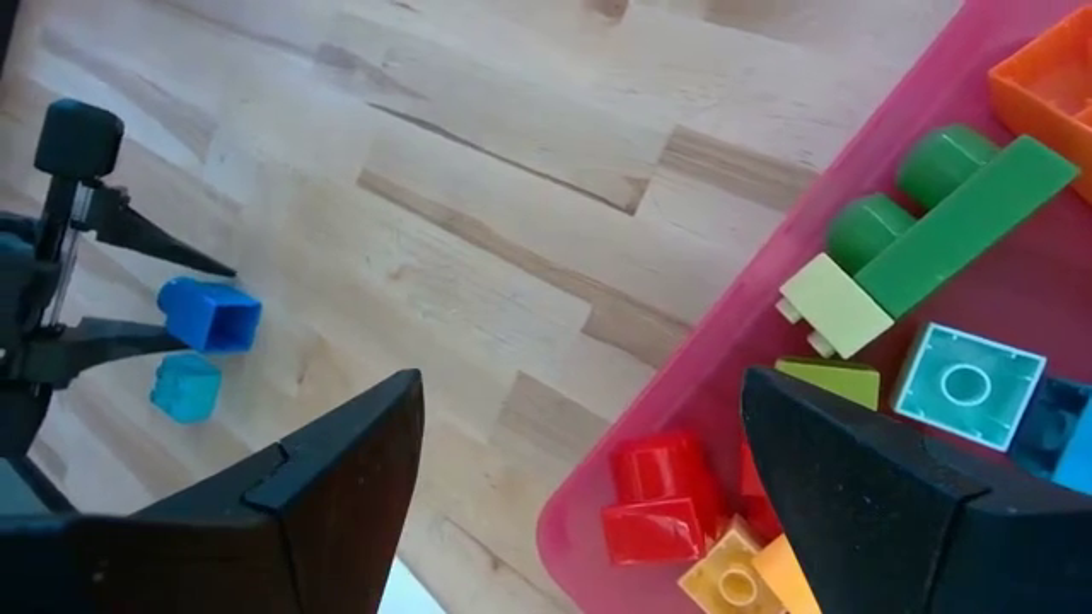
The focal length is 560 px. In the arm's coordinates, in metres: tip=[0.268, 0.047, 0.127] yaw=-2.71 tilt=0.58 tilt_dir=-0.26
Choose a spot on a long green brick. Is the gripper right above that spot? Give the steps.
Long green brick: pixel (947, 203)
Spot straight below the gripper: (718, 349)
Error right in the picture ~ 0.075 m
Error up in the picture ~ 0.050 m
Picture right, in the arm's axes = (cos(yaw), sin(yaw)) = (cos(-2.71), sin(-2.71)) = (-0.908, -0.418)
Picture up, in the arm's axes = (-sin(yaw), cos(yaw)) = (0.418, -0.908)
Move = error right * picture right + error up * picture up = 0.075 * (-0.908, -0.418) + 0.050 * (0.418, -0.908) = (-0.047, -0.077) m
Goal = tip + move = (0.268, 0.047) + (-0.047, -0.077) = (0.221, -0.030) m
Distance to move = sqrt((-0.047)**2 + (-0.077)**2) = 0.090 m
Lined up (within 0.02 m)? 0.090 >= 0.02, so no
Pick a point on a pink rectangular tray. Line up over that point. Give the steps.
Pink rectangular tray: pixel (685, 410)
Spot straight below the gripper: (718, 349)
Error right in the picture ~ -0.013 m
Error up in the picture ~ -0.026 m
Picture right, in the arm's axes = (cos(yaw), sin(yaw)) = (cos(-2.71), sin(-2.71)) = (-0.908, -0.418)
Picture up, in the arm's axes = (-sin(yaw), cos(yaw)) = (0.418, -0.908)
Move = error right * picture right + error up * picture up = -0.013 * (-0.908, -0.418) + (-0.026) * (0.418, -0.908) = (0.001, 0.029) m
Goal = tip + move = (0.268, 0.047) + (0.001, 0.029) = (0.269, 0.076) m
Distance to move = sqrt(0.001**2 + 0.029**2) = 0.029 m
Lined up already (within 0.02 m)? 0.029 >= 0.02, so no
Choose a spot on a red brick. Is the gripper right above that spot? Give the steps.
Red brick: pixel (657, 495)
Spot straight below the gripper: (718, 349)
Error right in the picture ~ -0.010 m
Error up in the picture ~ -0.045 m
Picture right, in the arm's axes = (cos(yaw), sin(yaw)) = (cos(-2.71), sin(-2.71)) = (-0.908, -0.418)
Picture up, in the arm's axes = (-sin(yaw), cos(yaw)) = (0.418, -0.908)
Move = error right * picture right + error up * picture up = -0.010 * (-0.908, -0.418) + (-0.045) * (0.418, -0.908) = (-0.010, 0.045) m
Goal = tip + move = (0.268, 0.047) + (-0.010, 0.045) = (0.258, 0.092) m
Distance to move = sqrt((-0.010)**2 + 0.045**2) = 0.046 m
Lined up (within 0.02 m)? 0.046 >= 0.02, so no
